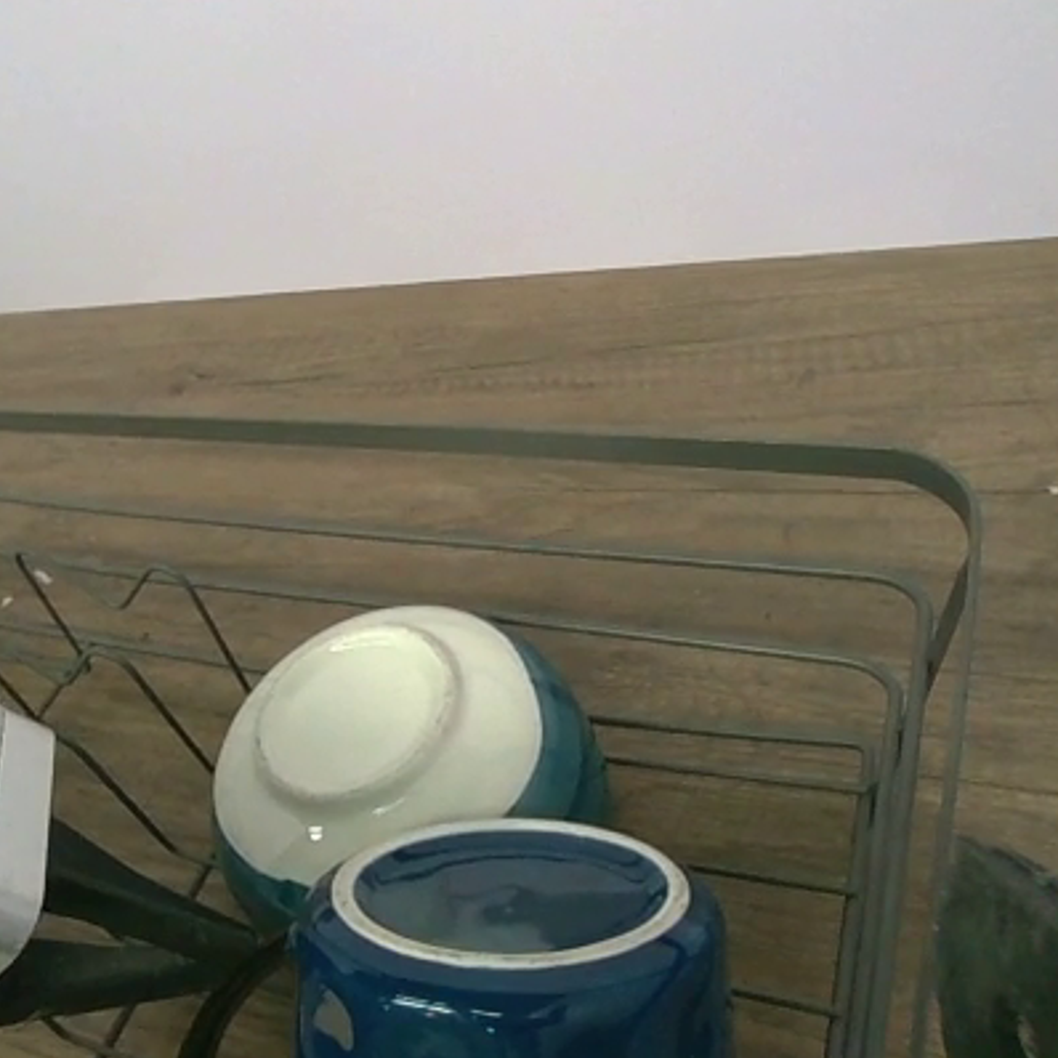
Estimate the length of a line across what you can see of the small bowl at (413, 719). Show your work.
True size ≈ 9.8 cm
Opposite edges: (214, 806), (568, 691)
Apparent size = √((568 - 214)² + (806 - 691)²) = 372 px
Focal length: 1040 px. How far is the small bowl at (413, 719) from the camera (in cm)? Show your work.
Depth = focal length × true size / apparent size = 1040 × 9.8 / 372 = 27.4 cm
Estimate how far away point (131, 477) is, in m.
0.534
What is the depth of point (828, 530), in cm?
37.8
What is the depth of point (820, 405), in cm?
42.7
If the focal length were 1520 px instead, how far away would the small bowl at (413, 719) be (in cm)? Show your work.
Depth = focal length × true size / apparent size = 1520 × 9.8 / 372 = 40.0 cm
